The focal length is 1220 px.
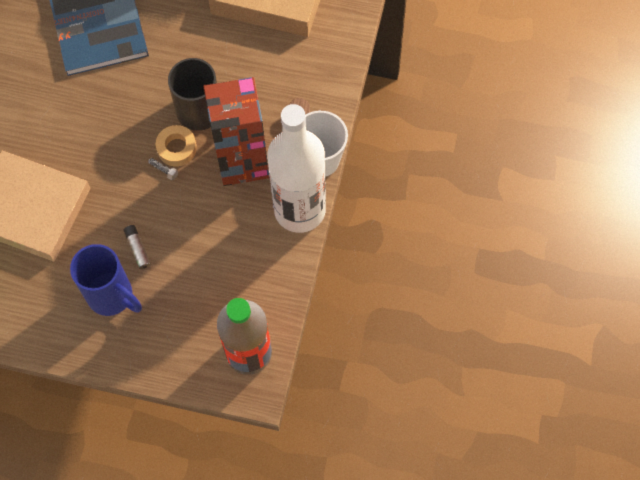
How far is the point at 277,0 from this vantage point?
73.54 inches

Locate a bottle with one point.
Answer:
(244,336)

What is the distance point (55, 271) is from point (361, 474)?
2.582 feet

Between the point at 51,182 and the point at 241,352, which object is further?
the point at 51,182

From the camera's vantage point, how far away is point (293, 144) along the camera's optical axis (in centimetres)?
155.2

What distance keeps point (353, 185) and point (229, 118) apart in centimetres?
86.6

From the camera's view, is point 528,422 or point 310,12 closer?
point 310,12

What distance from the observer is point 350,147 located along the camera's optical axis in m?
2.508

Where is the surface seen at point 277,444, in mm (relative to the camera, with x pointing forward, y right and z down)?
(2288, -80, 384)

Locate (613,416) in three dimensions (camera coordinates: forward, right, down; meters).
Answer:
(2.299, 0.554, 0.333)

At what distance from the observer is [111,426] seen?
2.304 m

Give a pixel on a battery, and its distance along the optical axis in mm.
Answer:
(137, 247), 1752 mm

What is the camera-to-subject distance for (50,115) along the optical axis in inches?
72.85

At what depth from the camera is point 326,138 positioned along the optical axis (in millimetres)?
1807

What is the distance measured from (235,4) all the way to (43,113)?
336 millimetres

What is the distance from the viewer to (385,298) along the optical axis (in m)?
2.389

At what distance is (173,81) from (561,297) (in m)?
0.974

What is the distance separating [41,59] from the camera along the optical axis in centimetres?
188.5

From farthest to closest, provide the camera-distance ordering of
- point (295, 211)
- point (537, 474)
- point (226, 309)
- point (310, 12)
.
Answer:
1. point (537, 474)
2. point (310, 12)
3. point (295, 211)
4. point (226, 309)
